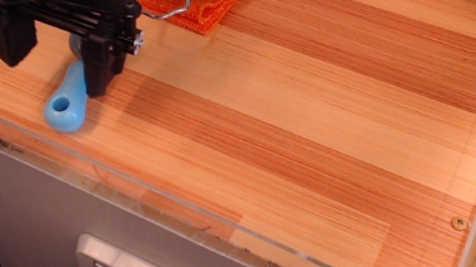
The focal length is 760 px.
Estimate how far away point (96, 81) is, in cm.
40.9
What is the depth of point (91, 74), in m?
0.405
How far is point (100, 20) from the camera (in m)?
0.388
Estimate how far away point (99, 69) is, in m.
0.399
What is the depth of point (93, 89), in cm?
41.6
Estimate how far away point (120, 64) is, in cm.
42.8
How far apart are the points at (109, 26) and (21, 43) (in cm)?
7.8
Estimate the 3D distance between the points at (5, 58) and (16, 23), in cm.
2.2
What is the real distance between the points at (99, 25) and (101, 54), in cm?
1.5
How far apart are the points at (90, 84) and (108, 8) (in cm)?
5.4
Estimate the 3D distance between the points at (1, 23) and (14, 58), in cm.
3.2
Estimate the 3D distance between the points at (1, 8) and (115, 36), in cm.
6.7
